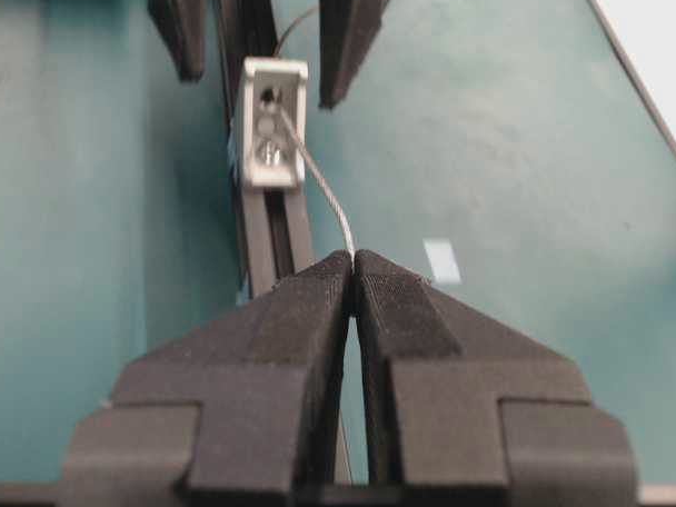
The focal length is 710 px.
Is it the point at (632, 337) or the point at (85, 310) that's closer to the camera?
The point at (632, 337)
If you measured straight from the point at (85, 310) to the point at (644, 275) with a ruler, what would you get in cm? Roughly is fine.
23 cm
Distance of the point at (51, 156) from the lens in cm? Roughly is fine.
25 cm
Any idea how far the point at (45, 55) is from the point at (142, 245) in cm? Roughly is fine.
10 cm
